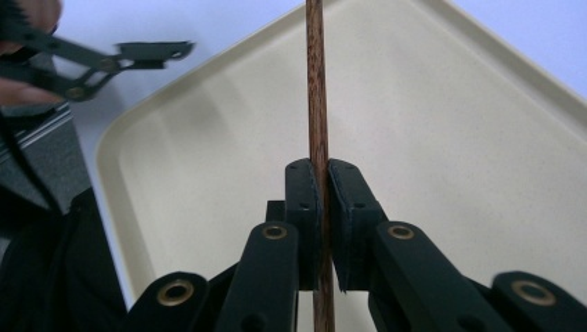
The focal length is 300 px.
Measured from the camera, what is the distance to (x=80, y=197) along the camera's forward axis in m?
0.332

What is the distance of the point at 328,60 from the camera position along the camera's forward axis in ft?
0.716

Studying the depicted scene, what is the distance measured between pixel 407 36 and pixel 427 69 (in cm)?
3.2

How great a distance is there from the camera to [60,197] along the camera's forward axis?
0.975m

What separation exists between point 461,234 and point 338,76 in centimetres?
12.6

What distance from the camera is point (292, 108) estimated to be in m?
0.209

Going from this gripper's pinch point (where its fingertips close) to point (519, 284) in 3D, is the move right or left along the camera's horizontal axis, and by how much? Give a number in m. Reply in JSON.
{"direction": "right", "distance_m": 0.033}

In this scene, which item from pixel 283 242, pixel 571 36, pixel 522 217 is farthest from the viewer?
pixel 571 36

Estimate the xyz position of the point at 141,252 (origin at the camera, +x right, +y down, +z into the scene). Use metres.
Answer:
(-0.094, 0.054, 0.187)

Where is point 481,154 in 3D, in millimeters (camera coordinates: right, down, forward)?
(108, -7, 172)

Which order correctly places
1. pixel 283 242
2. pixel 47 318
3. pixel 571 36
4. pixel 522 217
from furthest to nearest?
pixel 47 318 > pixel 571 36 > pixel 522 217 > pixel 283 242

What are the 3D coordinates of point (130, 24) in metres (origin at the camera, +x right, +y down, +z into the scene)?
(-0.153, -0.134, 0.282)

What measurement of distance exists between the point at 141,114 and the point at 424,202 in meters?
0.206

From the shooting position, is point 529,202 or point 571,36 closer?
point 529,202

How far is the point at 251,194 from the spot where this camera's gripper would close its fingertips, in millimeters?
87

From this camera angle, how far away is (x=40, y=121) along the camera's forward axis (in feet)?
3.620

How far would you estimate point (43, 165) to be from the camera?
1.043 m

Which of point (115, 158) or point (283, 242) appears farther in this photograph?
point (115, 158)

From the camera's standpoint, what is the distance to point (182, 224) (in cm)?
19.3

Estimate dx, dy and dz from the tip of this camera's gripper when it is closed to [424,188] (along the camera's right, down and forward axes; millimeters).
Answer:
(66, 7, 59)

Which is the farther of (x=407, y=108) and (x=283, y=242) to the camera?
(x=407, y=108)

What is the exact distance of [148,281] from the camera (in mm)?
178

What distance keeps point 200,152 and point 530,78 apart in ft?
0.698

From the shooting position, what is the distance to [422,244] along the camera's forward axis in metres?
0.064

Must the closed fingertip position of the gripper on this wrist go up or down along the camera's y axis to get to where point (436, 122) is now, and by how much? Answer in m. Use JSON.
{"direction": "up", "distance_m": 0.033}

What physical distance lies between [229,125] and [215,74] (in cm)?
4.8

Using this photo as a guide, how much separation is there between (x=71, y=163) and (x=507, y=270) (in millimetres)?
1235
